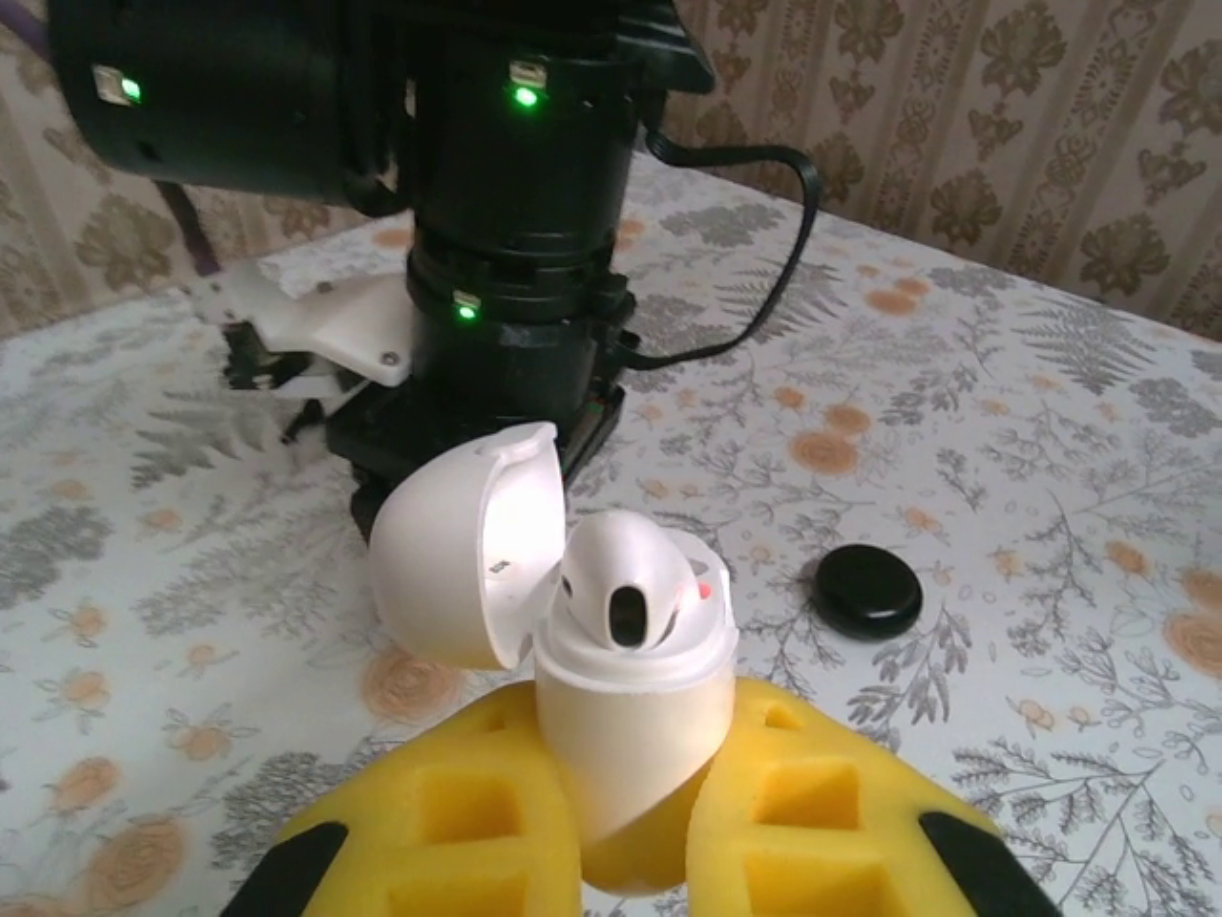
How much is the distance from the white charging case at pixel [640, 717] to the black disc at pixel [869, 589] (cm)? About 28.9 centimetres
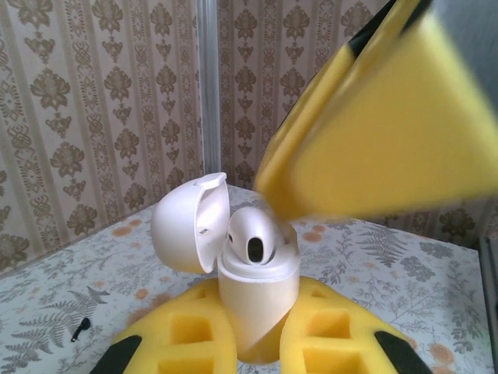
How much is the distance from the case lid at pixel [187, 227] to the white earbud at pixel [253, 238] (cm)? About 1.5 centimetres
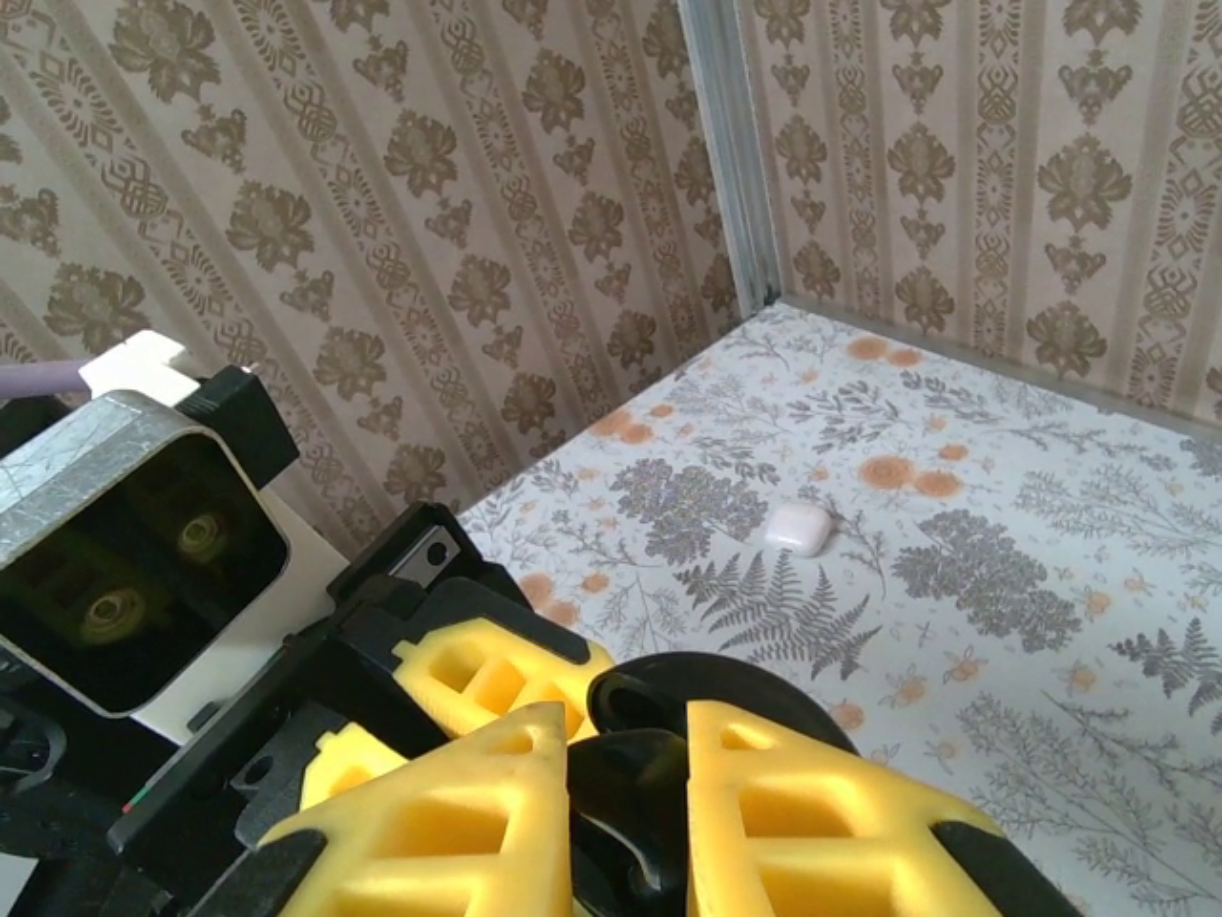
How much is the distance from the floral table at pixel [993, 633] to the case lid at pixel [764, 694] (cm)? About 43.1 centimetres
